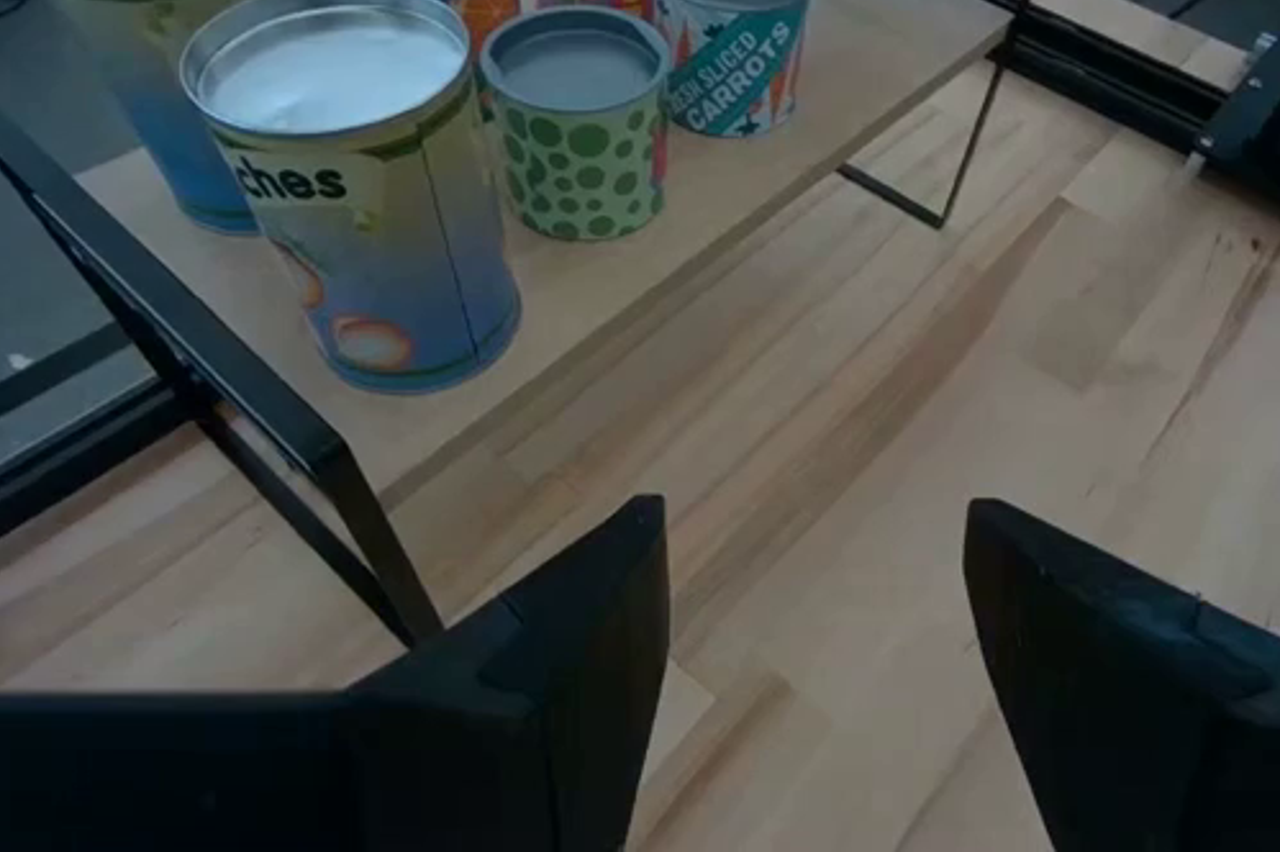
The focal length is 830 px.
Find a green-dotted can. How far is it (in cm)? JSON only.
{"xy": [575, 60], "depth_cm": 28.5}
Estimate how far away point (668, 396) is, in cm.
45.5
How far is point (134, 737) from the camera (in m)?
0.034
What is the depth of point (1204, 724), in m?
0.060
